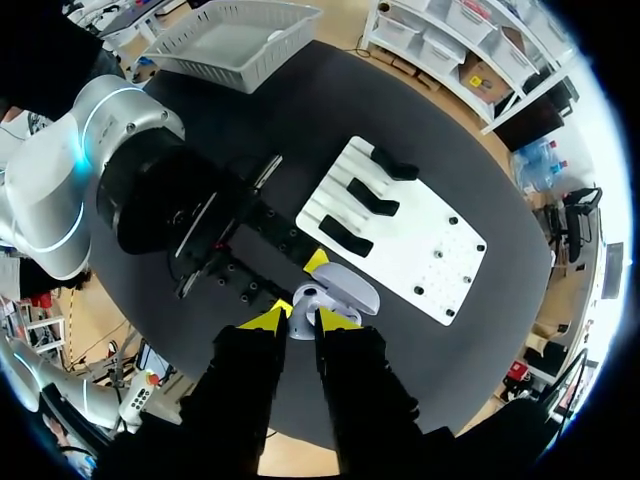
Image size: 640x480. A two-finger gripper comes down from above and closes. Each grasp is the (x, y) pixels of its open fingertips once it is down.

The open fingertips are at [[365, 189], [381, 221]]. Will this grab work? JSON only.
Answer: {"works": false, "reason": "slips"}

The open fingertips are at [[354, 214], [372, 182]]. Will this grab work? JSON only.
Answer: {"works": true}

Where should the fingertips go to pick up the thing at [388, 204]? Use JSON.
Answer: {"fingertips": [[360, 214], [376, 187]]}

